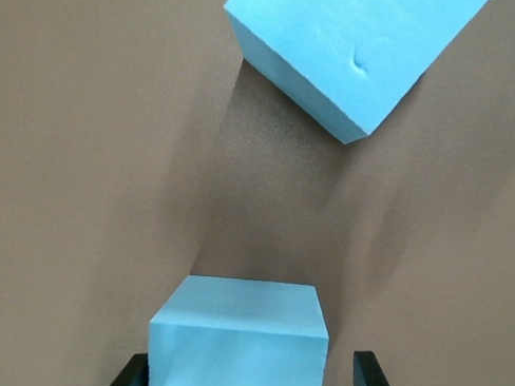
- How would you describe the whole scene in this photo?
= Two light blue blocks are seen close up against a plain brownish surface. One is at the bottom between two dark gripper fingertips, and the other is at the upper right with a small dent in its face. Soft shadows fall across the surface around them.
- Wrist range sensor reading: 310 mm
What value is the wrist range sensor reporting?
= The wrist range sensor is reporting 310 mm.
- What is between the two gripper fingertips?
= A light blue block is between the gripper fingertips.
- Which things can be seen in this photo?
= Two light blue blocks, two dark gripper fingertips and a plain brownish surface can be seen.
